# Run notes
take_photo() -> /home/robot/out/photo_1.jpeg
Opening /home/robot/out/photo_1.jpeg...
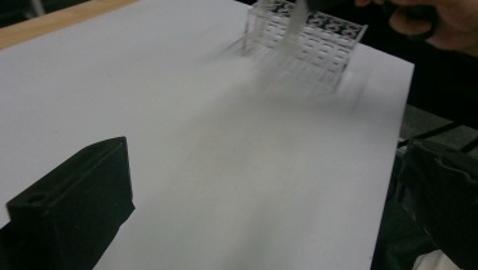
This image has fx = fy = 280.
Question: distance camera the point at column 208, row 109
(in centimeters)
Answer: 34.3 cm.

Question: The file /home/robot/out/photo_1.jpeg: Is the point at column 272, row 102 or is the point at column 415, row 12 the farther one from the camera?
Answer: The point at column 272, row 102.

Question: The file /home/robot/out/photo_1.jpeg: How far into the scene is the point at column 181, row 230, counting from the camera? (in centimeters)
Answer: 23.1 cm.

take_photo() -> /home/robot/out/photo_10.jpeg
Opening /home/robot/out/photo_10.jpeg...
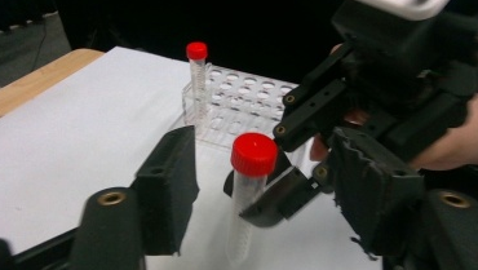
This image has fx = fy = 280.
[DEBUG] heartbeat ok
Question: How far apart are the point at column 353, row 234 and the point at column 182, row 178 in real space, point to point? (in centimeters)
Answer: 25.3 cm.

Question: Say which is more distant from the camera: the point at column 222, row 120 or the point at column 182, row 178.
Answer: The point at column 222, row 120.

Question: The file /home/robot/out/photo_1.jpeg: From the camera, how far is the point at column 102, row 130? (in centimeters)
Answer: 29.7 cm.

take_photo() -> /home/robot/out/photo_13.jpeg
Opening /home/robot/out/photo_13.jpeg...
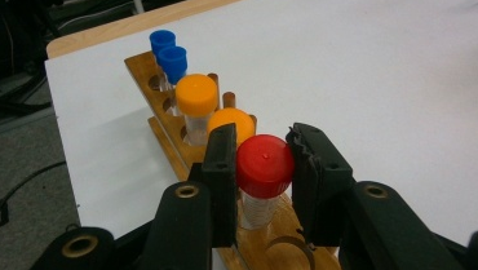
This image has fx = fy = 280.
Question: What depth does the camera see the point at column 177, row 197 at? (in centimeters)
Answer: 6.9 cm.

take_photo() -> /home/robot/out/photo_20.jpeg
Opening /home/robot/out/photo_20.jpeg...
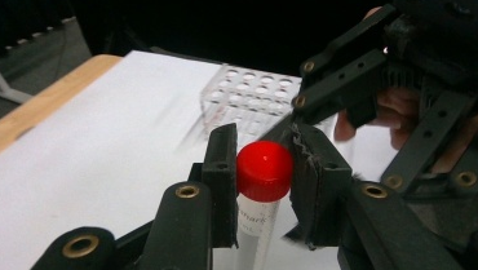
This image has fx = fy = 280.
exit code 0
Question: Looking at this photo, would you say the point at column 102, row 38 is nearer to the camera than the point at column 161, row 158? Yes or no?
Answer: No.

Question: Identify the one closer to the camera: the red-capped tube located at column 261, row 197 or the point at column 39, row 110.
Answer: The red-capped tube located at column 261, row 197.

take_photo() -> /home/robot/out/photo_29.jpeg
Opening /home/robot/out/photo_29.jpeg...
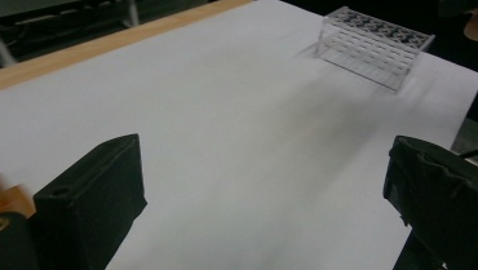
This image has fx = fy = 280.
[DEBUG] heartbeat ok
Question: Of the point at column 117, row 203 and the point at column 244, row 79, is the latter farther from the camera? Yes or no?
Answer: Yes.

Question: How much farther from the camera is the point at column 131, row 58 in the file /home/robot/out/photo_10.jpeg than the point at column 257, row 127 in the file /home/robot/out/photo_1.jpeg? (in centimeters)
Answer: 19.8 cm.

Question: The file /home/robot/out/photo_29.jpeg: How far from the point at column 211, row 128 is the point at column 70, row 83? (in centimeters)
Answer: 22.6 cm.

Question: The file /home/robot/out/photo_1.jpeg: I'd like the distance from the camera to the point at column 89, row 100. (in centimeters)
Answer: 32.6 cm.

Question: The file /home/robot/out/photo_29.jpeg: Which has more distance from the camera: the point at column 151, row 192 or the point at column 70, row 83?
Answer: The point at column 70, row 83.

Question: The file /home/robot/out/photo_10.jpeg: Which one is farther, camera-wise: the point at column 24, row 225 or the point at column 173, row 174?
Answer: The point at column 24, row 225.

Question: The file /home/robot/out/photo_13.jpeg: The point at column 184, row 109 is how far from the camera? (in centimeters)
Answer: 14.4 cm.

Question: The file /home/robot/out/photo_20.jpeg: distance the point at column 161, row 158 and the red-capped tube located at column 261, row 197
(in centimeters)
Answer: 28.4 cm.

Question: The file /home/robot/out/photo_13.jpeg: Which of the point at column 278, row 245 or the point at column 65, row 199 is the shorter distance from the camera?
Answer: The point at column 278, row 245.

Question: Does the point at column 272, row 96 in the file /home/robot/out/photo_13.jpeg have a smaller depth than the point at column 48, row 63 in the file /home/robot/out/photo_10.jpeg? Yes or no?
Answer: Yes.

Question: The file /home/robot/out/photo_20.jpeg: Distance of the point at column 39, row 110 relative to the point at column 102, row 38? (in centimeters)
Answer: 105.5 cm.

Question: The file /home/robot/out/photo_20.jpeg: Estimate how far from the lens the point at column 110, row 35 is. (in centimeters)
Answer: 136.6 cm.

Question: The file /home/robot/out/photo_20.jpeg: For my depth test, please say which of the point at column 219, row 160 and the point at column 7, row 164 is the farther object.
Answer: The point at column 7, row 164.

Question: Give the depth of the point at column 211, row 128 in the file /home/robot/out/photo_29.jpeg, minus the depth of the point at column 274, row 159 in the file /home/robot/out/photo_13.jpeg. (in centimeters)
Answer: 26.9 cm.

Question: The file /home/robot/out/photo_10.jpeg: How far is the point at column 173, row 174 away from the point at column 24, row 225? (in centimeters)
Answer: 28.0 cm.

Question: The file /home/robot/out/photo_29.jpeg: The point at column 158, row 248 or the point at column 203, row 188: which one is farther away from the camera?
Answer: The point at column 203, row 188.

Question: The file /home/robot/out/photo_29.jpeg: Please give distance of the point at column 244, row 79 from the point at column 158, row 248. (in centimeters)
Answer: 28.8 cm.

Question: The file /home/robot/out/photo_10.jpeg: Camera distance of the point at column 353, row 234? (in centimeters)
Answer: 28.4 cm.

